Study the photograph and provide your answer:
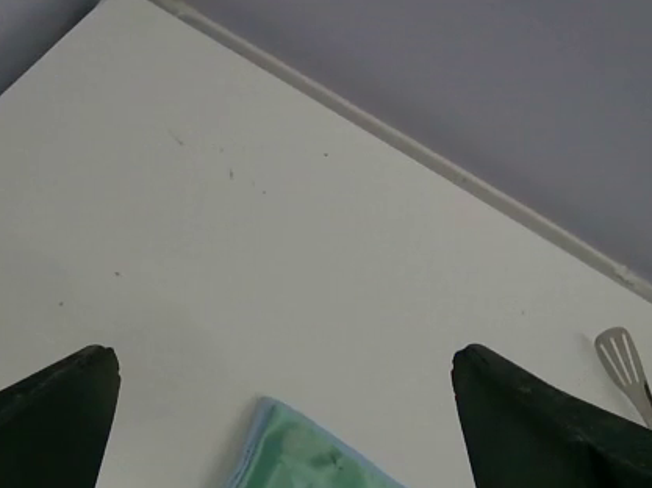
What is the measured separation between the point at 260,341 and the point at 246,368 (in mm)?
25

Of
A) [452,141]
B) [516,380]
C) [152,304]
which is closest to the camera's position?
[516,380]

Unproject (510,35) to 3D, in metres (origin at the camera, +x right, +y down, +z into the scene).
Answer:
(0.161, -0.181, 0.550)

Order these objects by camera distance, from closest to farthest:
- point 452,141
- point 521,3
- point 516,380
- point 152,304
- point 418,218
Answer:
1. point 516,380
2. point 152,304
3. point 521,3
4. point 418,218
5. point 452,141

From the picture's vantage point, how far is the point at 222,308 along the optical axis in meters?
0.45

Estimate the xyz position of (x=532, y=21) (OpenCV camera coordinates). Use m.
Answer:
(0.175, -0.188, 0.535)

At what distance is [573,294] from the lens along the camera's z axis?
61.6 cm

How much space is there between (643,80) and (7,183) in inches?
20.54

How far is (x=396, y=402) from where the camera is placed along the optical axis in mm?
467

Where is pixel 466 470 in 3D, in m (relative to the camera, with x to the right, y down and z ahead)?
(0.108, 0.173, 0.459)

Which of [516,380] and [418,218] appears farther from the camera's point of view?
[418,218]

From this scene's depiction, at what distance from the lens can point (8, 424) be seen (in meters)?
0.09

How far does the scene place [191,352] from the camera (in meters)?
0.42

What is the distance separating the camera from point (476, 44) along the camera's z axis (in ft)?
1.86

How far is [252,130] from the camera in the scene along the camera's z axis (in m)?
0.56

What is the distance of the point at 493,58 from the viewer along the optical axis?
0.57m

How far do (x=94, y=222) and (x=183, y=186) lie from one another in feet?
0.26

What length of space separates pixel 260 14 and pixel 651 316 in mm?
510

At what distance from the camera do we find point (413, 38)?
583mm

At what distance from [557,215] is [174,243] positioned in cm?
42.1

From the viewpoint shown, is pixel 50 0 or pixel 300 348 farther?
pixel 50 0

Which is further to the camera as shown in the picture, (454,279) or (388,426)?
(454,279)

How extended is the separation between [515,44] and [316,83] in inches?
7.81
